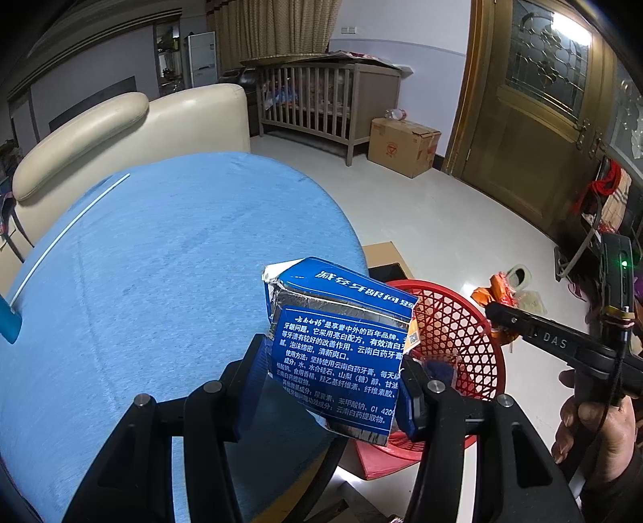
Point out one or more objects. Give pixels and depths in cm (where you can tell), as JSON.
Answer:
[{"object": "carton", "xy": [402, 145], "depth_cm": 164.7}, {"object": "torn blue toothpaste box", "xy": [342, 342], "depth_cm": 9.7}, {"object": "red mesh basket", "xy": [461, 334]}, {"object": "blue cloth", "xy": [160, 281], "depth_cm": 26.5}, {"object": "crib", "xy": [321, 100], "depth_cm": 162.3}, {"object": "cream sofa", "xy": [133, 128], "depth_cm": 47.1}]

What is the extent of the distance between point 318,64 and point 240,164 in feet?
5.368

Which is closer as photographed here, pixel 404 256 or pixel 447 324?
pixel 447 324

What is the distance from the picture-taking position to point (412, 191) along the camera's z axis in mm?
1638

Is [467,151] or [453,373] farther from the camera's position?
[467,151]

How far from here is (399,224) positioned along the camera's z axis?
4.503ft

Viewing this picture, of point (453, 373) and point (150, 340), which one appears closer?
point (150, 340)

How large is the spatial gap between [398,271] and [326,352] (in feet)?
1.526

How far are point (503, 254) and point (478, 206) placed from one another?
531mm

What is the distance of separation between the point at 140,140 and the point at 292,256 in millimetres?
673

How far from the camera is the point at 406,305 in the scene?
10.3cm

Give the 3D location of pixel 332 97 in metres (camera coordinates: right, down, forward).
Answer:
(0.088, -1.375, 1.548)

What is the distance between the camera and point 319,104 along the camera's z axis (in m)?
1.661

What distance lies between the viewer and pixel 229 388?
74 millimetres

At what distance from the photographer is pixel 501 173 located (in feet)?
5.099

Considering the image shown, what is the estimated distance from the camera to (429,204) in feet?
5.078

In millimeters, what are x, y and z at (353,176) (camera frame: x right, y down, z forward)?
(241, -739, 1729)

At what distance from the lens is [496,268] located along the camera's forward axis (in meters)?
1.180
